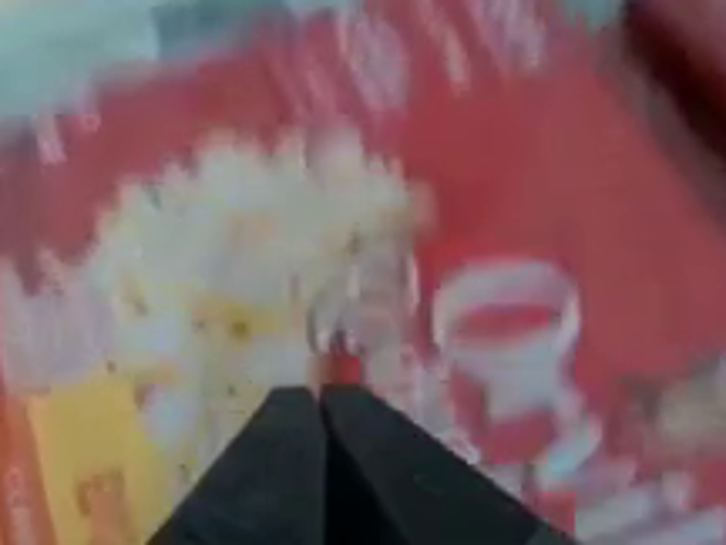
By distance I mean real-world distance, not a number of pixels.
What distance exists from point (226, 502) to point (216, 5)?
10.0 cm

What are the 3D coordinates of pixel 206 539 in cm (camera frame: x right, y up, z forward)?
(-1.0, -1.7, 7.1)

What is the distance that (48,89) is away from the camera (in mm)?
153

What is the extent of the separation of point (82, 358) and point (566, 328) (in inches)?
2.25

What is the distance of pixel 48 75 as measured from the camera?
0.505 ft

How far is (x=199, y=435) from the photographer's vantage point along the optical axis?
122 mm

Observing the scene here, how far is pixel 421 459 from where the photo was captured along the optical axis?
3.45 inches

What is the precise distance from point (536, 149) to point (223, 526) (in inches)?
3.29

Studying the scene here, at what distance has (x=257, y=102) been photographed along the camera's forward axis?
149 mm

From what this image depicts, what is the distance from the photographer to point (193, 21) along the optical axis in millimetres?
157

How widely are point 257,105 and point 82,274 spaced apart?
1.34 inches

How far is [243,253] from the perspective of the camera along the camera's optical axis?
0.136 m

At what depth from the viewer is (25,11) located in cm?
16.1

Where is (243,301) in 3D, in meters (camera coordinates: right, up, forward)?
(-0.015, -0.003, 0.132)

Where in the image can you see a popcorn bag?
(401,388)
